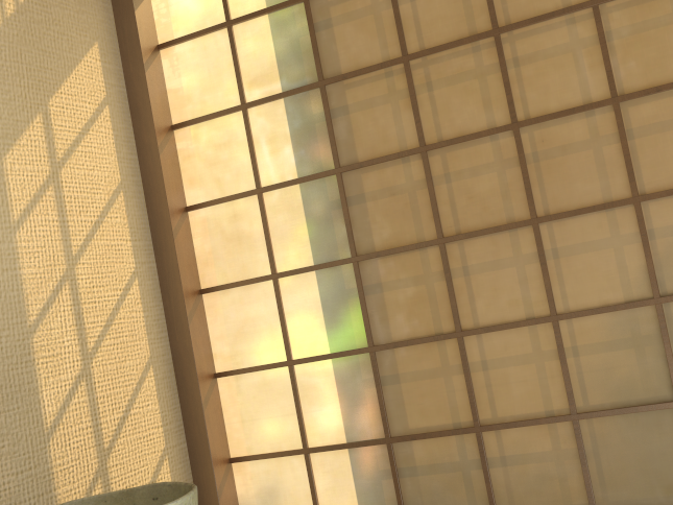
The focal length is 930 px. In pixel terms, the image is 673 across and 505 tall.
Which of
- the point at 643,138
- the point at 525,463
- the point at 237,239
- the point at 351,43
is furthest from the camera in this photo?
the point at 237,239

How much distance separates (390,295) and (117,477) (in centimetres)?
85

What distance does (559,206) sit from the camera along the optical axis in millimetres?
2307

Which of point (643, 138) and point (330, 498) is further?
point (330, 498)

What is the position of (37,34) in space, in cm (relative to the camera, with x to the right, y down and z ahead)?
(-78, -57, 244)

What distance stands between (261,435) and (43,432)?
0.68 metres

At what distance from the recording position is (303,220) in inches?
103

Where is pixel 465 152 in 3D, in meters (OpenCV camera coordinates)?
(0.34, -0.26, 2.41)

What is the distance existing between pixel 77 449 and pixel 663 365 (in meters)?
1.43

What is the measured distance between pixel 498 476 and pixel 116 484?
98cm

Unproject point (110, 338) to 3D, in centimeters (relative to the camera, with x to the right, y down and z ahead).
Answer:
(-60, 23, 247)

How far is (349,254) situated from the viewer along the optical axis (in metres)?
2.55

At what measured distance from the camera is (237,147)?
270cm

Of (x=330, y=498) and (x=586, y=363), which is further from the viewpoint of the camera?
(x=330, y=498)

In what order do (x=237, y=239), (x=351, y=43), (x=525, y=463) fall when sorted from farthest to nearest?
(x=237, y=239), (x=351, y=43), (x=525, y=463)

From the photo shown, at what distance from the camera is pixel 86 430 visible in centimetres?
233

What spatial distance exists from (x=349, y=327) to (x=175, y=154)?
0.75 metres

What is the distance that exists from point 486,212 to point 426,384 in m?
0.49

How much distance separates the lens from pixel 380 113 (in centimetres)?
251

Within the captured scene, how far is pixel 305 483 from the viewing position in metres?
2.63

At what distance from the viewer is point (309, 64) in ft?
8.51

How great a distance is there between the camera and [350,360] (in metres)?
2.56
